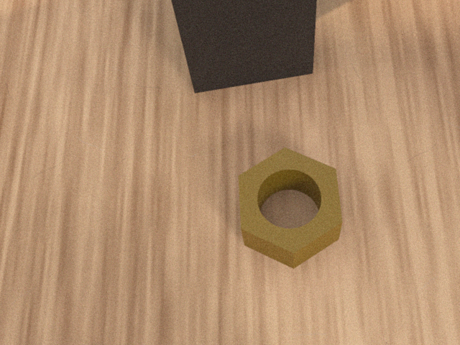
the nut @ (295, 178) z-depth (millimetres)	270
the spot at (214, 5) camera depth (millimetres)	251
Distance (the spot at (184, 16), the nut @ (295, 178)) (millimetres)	77
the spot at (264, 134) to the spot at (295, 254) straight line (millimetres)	65
